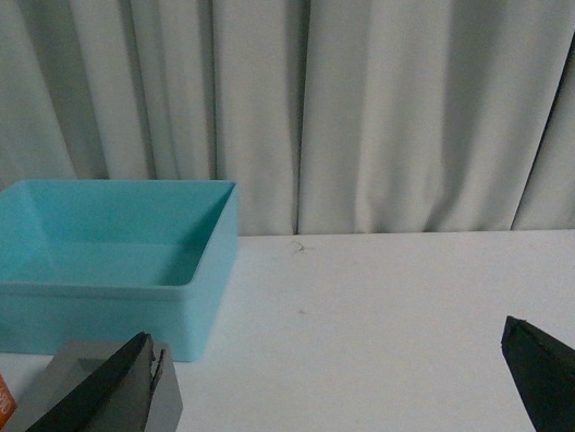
Camera-to-square-hole cube @ (162, 419) range? (in millimeters)
Answer:
~338 millimeters
The spot at (266, 327) and the spot at (564, 126): which one is nearer to the camera?
Answer:
The spot at (266, 327)
How far into the scene is the spot at (361, 108), counting from the camera? (in millimeters)
Answer:
~548 millimeters
Measure the square-hole cube @ (162, 419) to the spot at (327, 325), straight line. (in millimeters)
Answer:
~213 millimeters
Give the 3D distance separating the spot at (431, 416) and the spot at (151, 30). (in millimeters)
Answer:
~500 millimeters
How far are the spot at (361, 108) and the spot at (564, 126) from each other? (in millimeters)
Answer:
~267 millimeters
Need depth of the spot at (151, 30) from the camera. (in millimeters)
Answer:
~502 millimeters
